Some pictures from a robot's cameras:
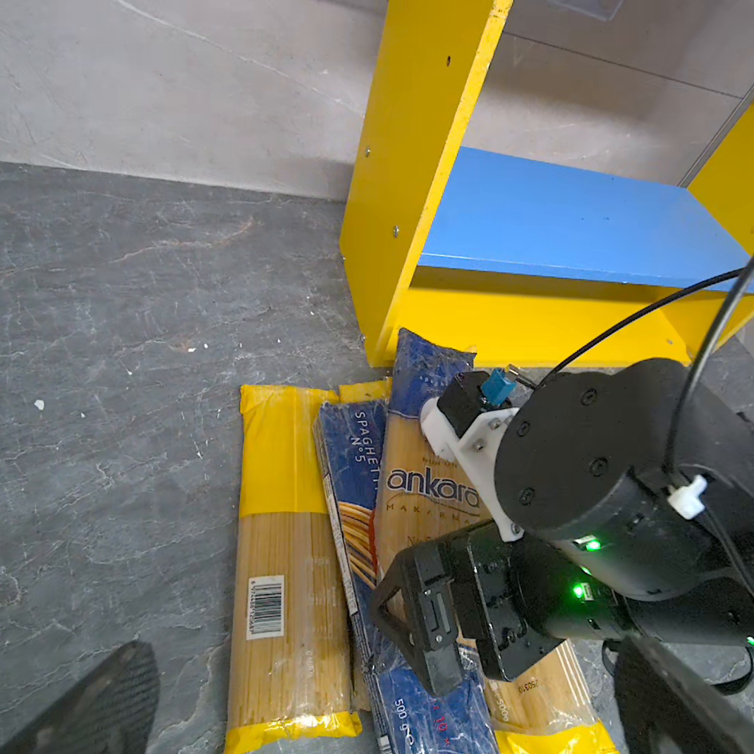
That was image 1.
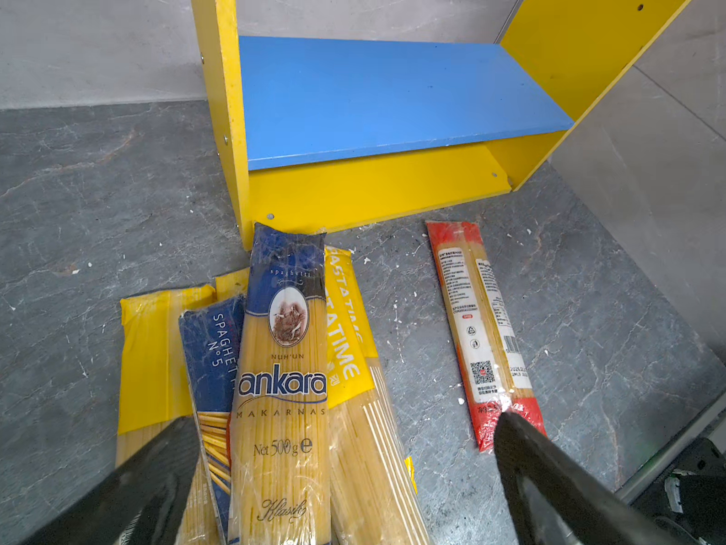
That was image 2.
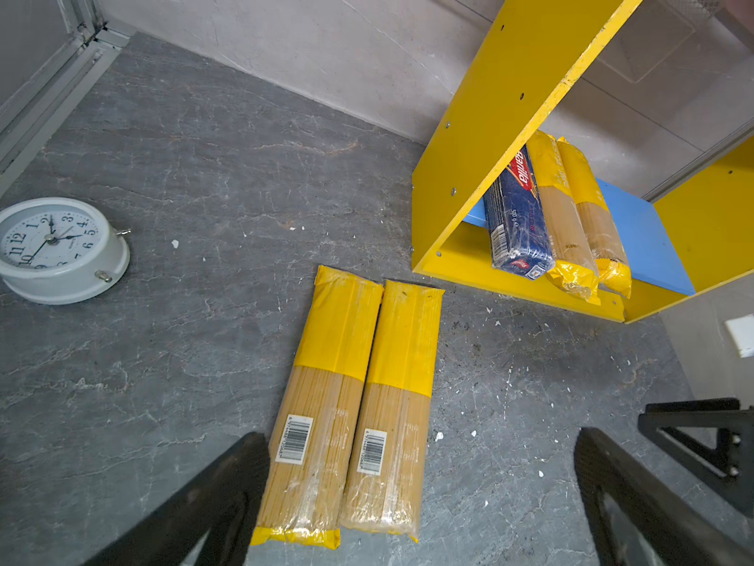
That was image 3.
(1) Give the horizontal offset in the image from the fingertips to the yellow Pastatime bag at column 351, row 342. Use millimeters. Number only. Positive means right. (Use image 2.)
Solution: 6
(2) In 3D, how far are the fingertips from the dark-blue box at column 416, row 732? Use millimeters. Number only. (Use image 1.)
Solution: 234
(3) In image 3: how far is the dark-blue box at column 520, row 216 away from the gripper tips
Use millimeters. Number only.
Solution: 310
